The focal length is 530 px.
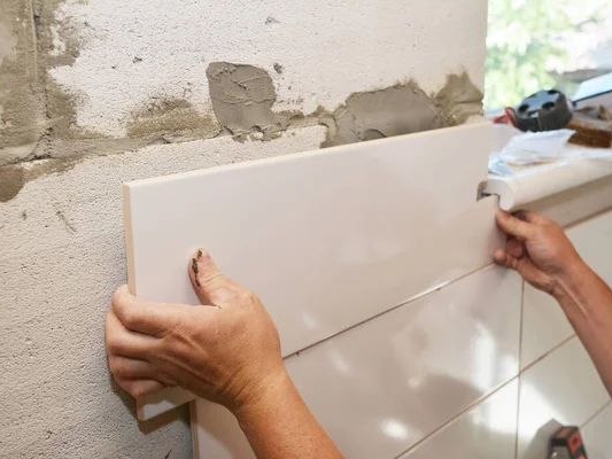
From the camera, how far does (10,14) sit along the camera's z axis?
46 cm

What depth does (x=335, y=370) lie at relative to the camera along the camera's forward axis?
0.75 m

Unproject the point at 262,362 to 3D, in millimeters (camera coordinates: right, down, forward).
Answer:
(-46, 140, 561)

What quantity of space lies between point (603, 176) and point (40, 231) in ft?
3.54

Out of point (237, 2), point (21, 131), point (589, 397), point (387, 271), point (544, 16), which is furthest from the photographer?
point (544, 16)

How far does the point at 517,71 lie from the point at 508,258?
0.81 m

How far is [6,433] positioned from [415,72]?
71 centimetres

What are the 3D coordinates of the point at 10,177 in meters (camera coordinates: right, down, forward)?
(-0.27, -0.05, 0.49)

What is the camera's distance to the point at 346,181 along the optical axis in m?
0.70

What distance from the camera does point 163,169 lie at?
0.59 metres

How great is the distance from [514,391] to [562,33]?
1.18 metres

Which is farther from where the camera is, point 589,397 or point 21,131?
point 589,397

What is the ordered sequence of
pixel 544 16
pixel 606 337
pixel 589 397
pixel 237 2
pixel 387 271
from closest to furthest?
pixel 237 2 → pixel 387 271 → pixel 606 337 → pixel 589 397 → pixel 544 16

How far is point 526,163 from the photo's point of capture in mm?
1059

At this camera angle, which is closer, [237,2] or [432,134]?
[237,2]

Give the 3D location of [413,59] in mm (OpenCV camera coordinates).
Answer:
(167, -264, 826)

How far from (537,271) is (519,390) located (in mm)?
288

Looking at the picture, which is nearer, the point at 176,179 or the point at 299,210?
the point at 176,179

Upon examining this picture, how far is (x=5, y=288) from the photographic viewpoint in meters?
0.50

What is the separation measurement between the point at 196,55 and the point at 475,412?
815mm

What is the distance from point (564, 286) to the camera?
3.17 feet

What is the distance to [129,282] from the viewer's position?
0.55m

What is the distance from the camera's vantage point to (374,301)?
78 cm
